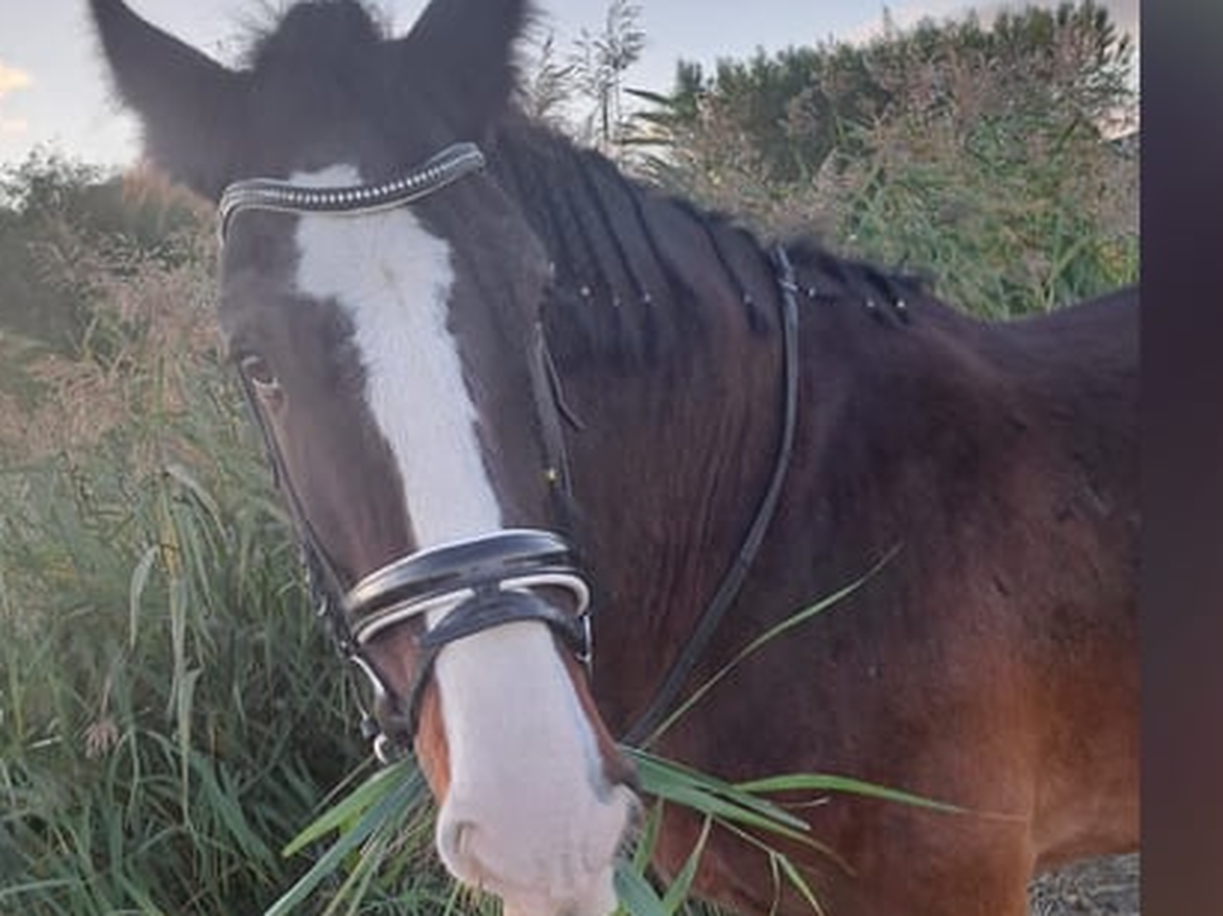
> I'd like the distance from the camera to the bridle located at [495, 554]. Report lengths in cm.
101.7
